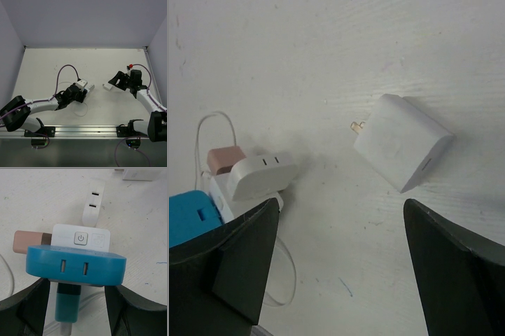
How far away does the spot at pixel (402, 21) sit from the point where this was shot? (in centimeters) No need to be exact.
Around 22 cm.

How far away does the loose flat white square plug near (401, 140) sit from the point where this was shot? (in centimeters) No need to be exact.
Around 20 cm.

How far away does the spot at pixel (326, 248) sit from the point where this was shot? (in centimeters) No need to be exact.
Around 31 cm.

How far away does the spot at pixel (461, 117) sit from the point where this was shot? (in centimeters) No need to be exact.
Around 20 cm.

